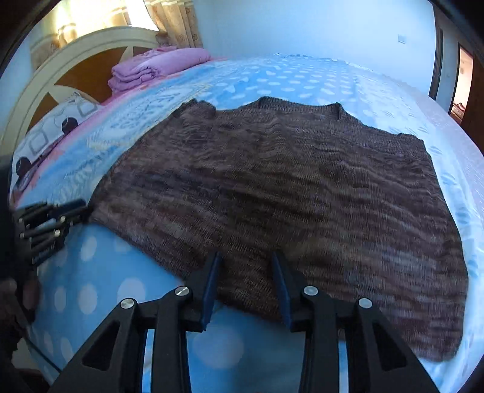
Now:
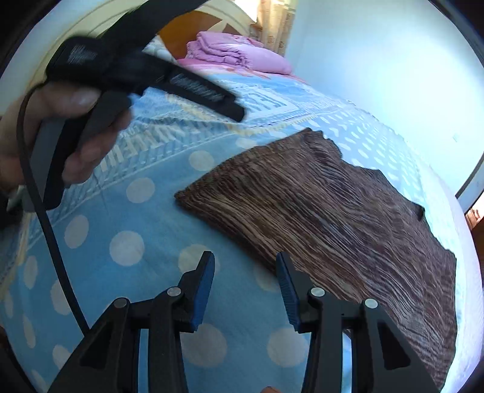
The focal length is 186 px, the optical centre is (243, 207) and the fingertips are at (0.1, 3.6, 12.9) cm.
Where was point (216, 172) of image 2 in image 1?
[96, 190]
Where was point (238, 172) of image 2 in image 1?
[108, 182]
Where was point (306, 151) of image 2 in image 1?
[174, 126]
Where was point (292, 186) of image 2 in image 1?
[139, 166]
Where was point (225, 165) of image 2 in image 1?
[101, 181]
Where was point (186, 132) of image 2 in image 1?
[92, 168]
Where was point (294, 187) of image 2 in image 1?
[141, 165]
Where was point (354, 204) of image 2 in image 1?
[208, 146]
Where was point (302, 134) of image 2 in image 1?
[174, 112]
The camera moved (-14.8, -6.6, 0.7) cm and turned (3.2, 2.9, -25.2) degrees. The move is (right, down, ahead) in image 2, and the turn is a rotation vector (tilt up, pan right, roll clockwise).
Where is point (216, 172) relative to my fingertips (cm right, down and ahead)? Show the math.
Same point in image 1: (96, 190)
Lens distortion: too large to triangulate
Estimated depth ≈ 17.2 cm
Right of the camera ≈ -2.6 cm
Down from the camera ≈ -3.4 cm
Offset = (right, down, depth) − fingertips = (-2.6, -3.4, 17.2) − (0.1, 3.6, 12.9) = (-2.7, -7.0, 4.3) cm
Would the fingertips close on that exact spot? no
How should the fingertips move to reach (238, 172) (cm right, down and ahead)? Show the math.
Same point in image 1: (108, 182)
Lens distortion: too large to triangulate
Estimated depth ≈ 17.9 cm
Right of the camera = (x − centre x) × depth / focal length = (238 − 243) × 17.9 / 186 = -0.5 cm
Down from the camera = (y − centre y) × depth / focal length = (172 − 207) × 17.9 / 186 = -3.4 cm
Offset = (right, down, depth) − fingertips = (-0.5, -3.4, 17.9) − (0.1, 3.6, 12.9) = (-0.6, -7.0, 5.0) cm
Would the fingertips close on that exact spot? no
